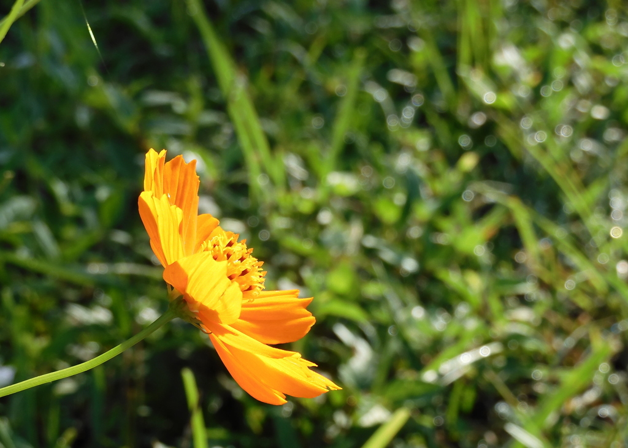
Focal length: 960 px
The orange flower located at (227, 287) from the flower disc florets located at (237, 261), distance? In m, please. 0.030
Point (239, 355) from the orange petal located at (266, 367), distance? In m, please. 0.005
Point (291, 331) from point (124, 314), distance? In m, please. 0.094
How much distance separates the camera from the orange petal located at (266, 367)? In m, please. 0.147
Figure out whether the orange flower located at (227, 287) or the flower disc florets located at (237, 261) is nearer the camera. orange flower
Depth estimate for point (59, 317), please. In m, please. 0.257
